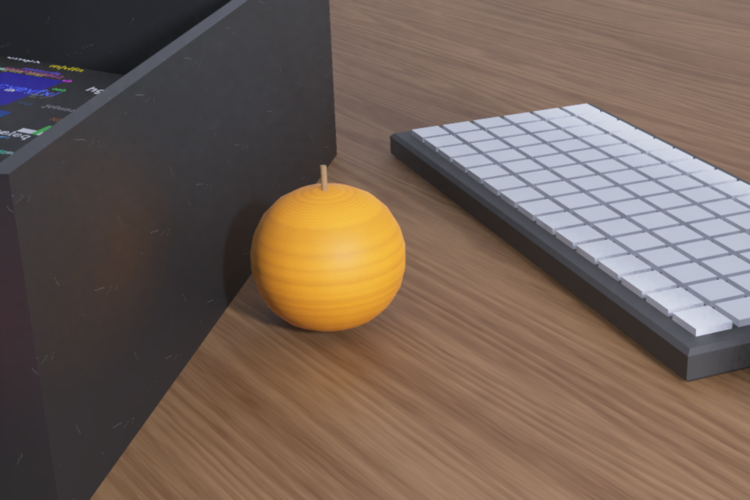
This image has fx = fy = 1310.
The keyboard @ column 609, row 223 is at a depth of 59.3 centimetres.
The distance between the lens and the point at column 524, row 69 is 91.4 centimetres.
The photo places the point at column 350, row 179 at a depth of 71.3 centimetres.
